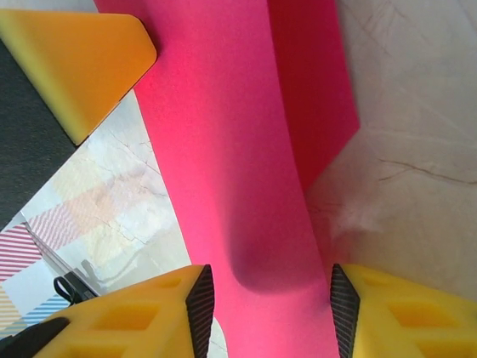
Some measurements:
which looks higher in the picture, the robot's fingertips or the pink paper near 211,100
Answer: The pink paper near 211,100.
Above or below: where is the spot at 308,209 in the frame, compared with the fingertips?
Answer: Above.
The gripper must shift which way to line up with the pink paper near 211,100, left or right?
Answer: Left.
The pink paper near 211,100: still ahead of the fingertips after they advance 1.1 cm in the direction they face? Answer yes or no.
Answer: Yes.
